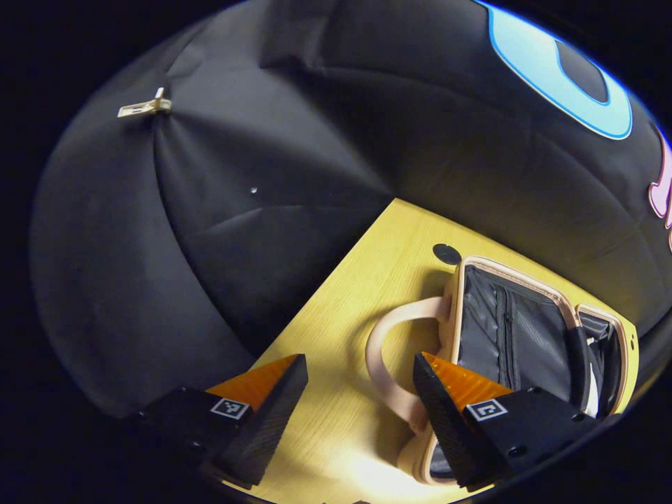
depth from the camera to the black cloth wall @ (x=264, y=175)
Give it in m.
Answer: 0.386 metres
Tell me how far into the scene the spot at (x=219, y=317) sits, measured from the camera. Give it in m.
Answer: 0.351 metres
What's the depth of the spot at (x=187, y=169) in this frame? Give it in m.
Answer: 0.302 metres
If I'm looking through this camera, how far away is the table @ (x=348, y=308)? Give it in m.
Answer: 0.262 metres
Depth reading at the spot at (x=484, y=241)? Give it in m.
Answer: 0.412 metres
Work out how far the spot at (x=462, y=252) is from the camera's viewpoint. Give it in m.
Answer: 0.380 metres
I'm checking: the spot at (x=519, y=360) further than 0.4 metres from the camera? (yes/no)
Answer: No
